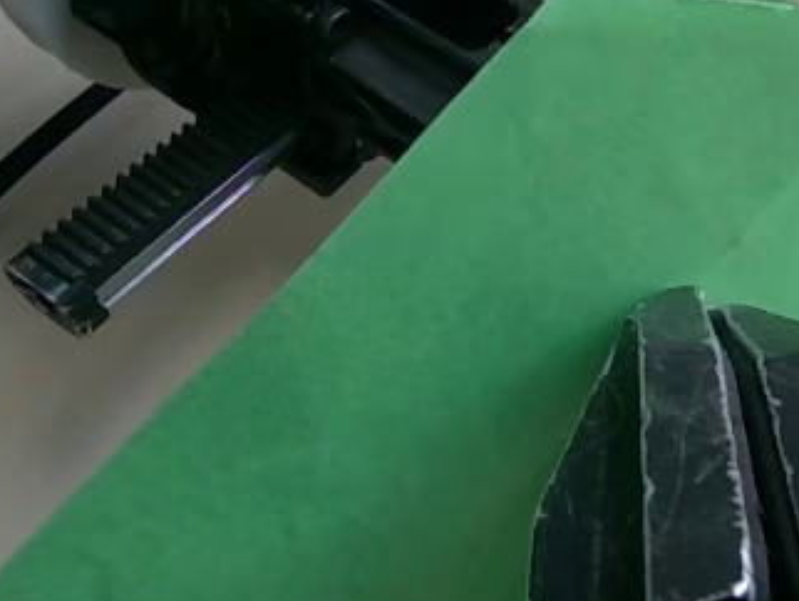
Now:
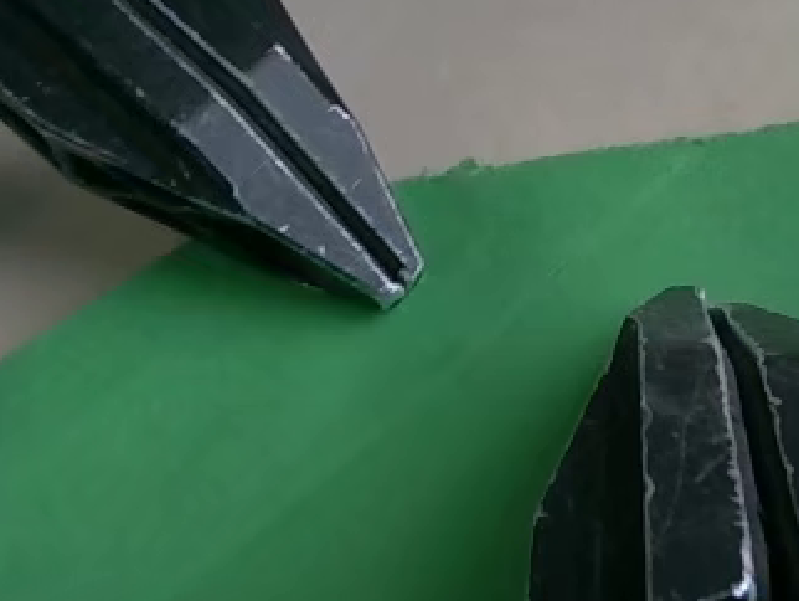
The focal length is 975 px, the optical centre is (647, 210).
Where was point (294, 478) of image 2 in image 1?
hidden
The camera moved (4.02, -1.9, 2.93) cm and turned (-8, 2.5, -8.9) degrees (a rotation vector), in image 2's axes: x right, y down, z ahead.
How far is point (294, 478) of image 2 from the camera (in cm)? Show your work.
Match in image 1: hidden, so can't triangulate
Estimated depth ≈ 10.3 cm
